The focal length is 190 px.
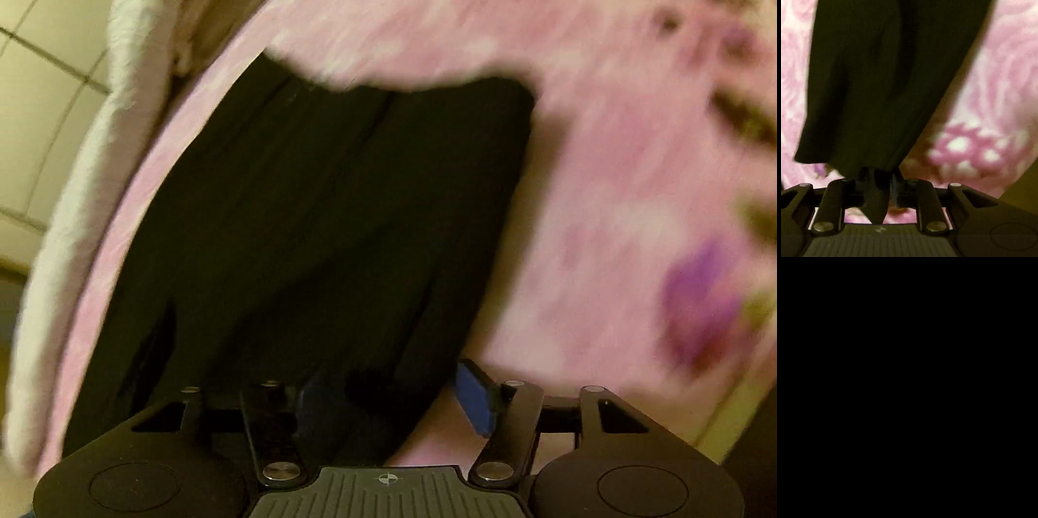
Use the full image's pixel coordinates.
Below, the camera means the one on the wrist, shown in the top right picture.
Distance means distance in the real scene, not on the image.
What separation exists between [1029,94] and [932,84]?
0.08 m

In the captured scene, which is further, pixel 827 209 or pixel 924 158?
pixel 924 158

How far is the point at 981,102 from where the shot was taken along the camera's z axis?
14.5cm

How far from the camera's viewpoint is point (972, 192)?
9.3cm

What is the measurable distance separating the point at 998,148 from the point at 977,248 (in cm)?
11.6

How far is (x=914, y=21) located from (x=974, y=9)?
0.05m

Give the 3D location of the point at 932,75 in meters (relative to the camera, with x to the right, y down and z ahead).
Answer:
(0.018, -0.039, 0.139)

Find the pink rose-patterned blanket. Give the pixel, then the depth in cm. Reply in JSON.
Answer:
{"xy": [1012, 69], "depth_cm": 12.6}

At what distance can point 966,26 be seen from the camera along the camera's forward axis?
0.12m

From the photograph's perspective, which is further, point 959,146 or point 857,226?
point 959,146

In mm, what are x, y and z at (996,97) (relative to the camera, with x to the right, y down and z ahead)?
(69, -24, 138)

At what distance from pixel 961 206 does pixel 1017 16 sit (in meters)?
0.14

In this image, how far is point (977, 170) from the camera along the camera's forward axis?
6.37 inches

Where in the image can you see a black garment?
(889,63)

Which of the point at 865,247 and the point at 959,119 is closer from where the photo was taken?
the point at 865,247

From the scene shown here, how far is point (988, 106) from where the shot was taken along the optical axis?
144 mm

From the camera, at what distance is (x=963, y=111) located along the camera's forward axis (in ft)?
0.50

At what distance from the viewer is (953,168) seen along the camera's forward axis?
0.562 ft

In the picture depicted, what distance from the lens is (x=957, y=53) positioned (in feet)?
0.44
